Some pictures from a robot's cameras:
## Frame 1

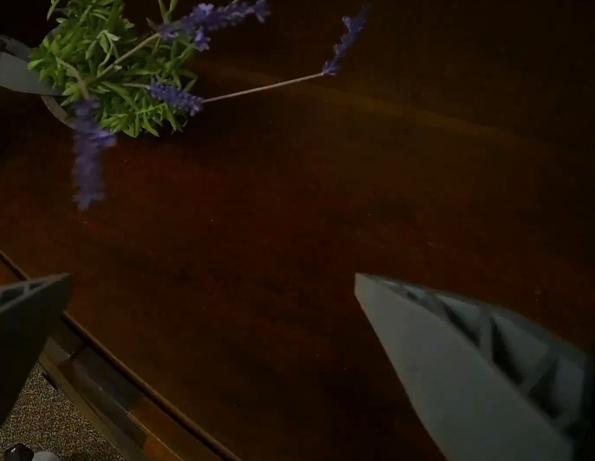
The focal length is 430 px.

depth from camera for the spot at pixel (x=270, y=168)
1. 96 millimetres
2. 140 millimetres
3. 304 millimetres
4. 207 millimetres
3
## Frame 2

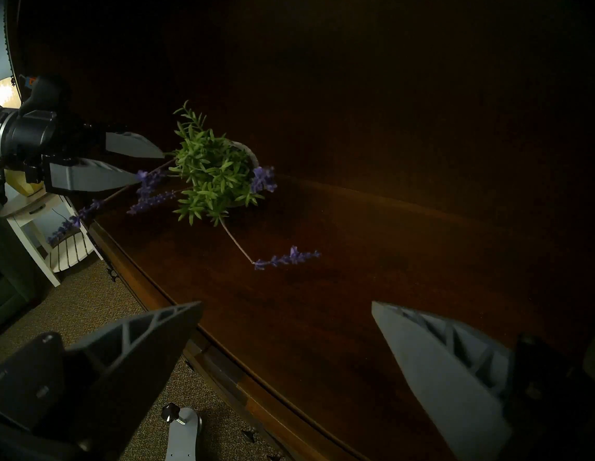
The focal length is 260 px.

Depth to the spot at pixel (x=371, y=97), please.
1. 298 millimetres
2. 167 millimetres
1
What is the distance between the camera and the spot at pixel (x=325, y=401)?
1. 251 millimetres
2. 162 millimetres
2
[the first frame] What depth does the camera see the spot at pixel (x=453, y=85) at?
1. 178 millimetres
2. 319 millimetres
2
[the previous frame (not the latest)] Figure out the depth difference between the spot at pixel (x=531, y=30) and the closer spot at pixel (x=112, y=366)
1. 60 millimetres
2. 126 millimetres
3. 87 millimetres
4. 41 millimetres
1
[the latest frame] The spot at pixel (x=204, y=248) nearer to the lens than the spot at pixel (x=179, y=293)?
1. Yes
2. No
2
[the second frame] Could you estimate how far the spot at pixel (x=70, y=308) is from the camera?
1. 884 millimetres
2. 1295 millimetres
2
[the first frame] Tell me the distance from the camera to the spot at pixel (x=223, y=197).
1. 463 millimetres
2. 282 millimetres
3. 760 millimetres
2
